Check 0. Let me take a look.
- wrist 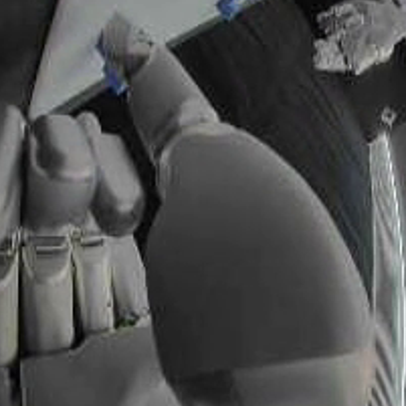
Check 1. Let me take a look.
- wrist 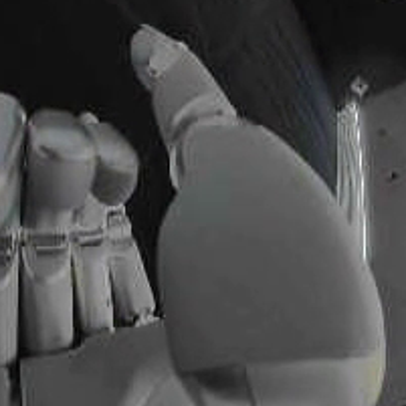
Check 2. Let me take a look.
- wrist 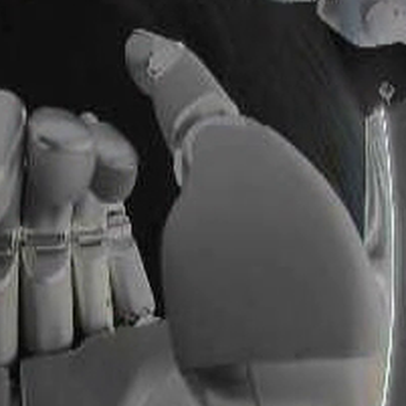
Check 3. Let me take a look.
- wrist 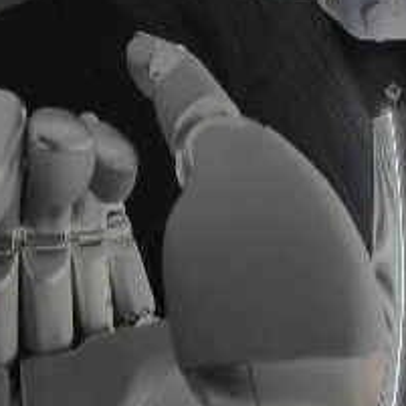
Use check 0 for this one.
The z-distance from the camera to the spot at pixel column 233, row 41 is 1.25 meters.
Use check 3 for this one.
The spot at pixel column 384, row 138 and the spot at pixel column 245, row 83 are 2.05 meters apart.
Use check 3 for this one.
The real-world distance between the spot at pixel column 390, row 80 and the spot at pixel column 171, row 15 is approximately 2.61 meters.
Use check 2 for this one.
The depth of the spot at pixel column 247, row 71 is 1.15 meters.
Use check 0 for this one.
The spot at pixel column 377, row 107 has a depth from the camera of 2.60 meters.
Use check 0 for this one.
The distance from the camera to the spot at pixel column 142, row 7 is 0.14 meters.
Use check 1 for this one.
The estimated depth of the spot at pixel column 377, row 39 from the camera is 2.30 meters.
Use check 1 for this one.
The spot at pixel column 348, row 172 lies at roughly 2.33 meters from the camera.
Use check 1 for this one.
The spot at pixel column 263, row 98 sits 1.41 meters from the camera.
